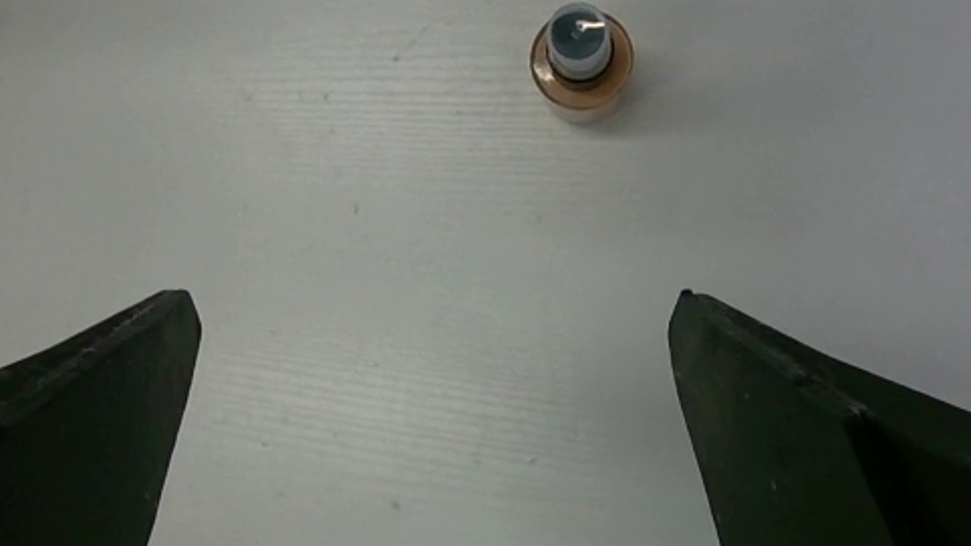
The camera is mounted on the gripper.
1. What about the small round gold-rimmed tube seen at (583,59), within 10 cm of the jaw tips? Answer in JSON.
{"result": false}
